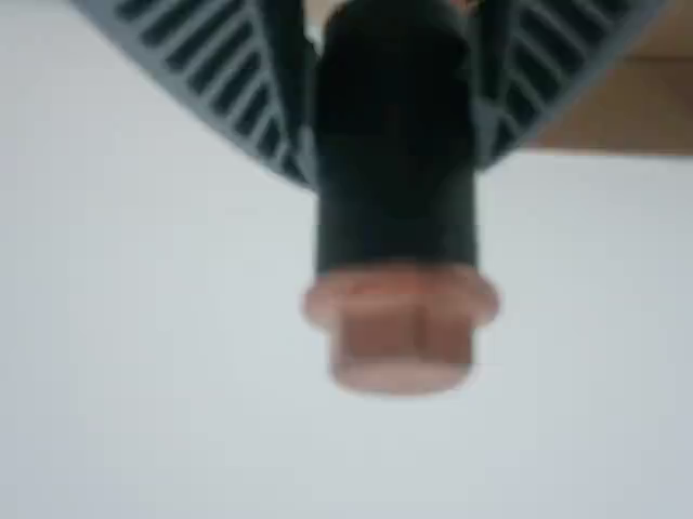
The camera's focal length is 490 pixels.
- the black sleeve @ (396, 161) range from camera: 11 centimetres.
- measured depth of pixel (434, 233): 11 centimetres.
- pixel (446, 273) observed depth: 11 centimetres.
- depth to pixel (426, 277): 10 centimetres.
